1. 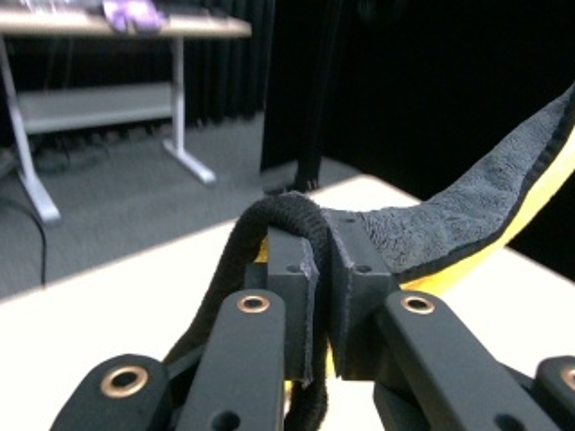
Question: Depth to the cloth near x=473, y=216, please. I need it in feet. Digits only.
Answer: 0.6

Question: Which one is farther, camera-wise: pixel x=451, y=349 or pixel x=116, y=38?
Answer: pixel x=116, y=38

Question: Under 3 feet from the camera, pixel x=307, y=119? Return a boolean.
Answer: False

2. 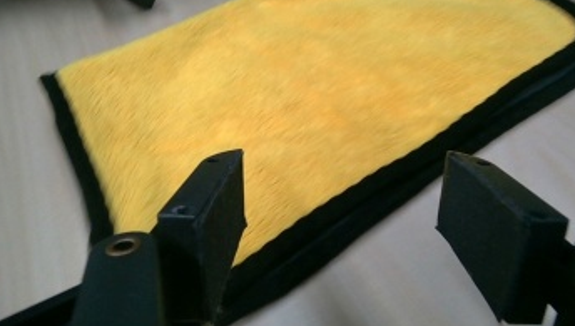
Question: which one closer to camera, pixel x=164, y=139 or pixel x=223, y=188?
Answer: pixel x=223, y=188

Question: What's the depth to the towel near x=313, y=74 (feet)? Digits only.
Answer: 0.7

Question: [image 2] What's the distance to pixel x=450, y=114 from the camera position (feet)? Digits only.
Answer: 0.6

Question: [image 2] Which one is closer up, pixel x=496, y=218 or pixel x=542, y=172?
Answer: pixel x=496, y=218

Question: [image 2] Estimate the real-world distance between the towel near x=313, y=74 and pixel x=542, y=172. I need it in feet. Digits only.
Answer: 0.4

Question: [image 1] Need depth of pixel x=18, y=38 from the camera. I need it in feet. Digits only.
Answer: 5.5

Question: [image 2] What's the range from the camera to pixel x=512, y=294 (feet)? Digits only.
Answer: 0.2

